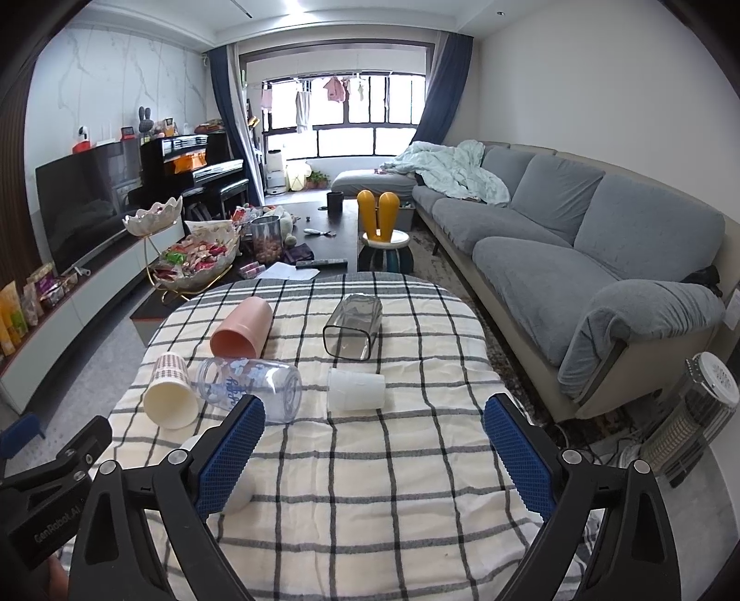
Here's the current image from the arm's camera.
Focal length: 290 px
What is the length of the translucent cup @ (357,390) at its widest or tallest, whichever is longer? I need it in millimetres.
about 63 millimetres
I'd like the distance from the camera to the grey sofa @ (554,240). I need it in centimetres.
about 121.6 centimetres
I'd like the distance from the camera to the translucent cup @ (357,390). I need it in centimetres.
about 30.4 centimetres
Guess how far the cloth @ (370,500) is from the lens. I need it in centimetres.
about 23.3 centimetres
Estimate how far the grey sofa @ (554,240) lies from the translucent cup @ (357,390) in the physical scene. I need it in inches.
about 55.0 inches
